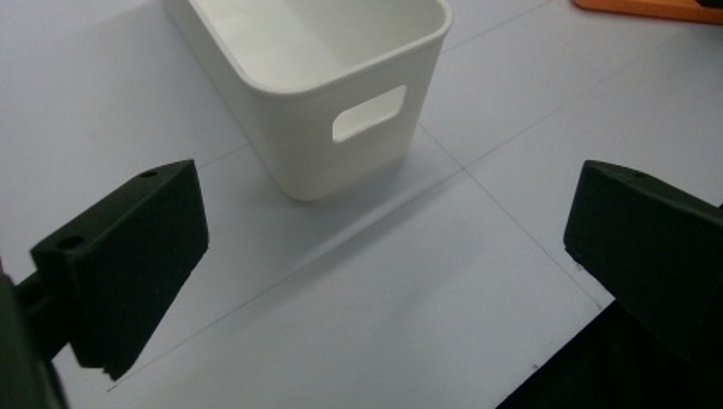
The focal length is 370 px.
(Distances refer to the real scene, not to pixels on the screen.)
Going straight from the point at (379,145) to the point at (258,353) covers 12.2 cm.
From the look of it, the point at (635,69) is 28.5 cm from the camera.
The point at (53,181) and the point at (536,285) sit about 28.7 cm from each other.
